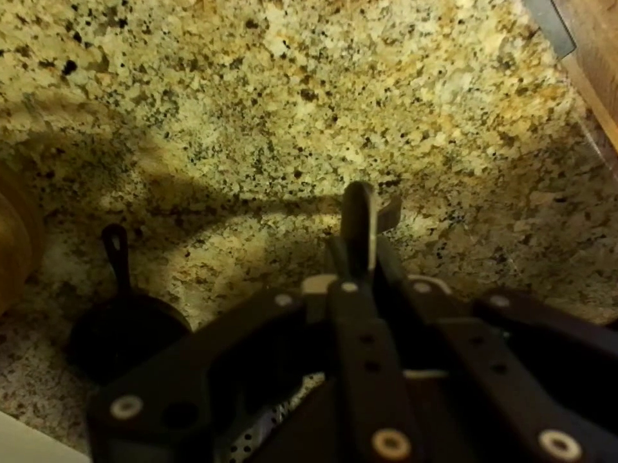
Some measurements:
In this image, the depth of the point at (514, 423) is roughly 7.5 cm.
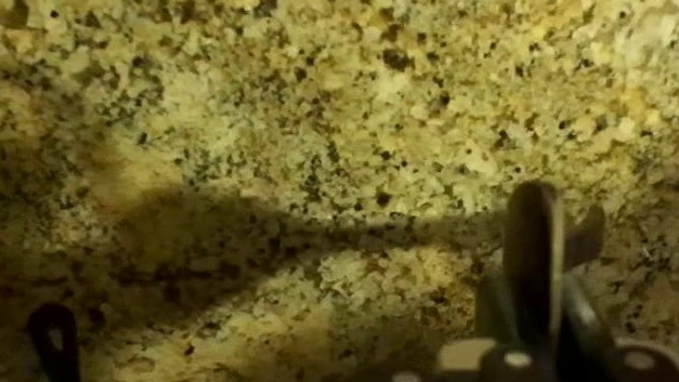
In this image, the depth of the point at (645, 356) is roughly 12.5 cm.
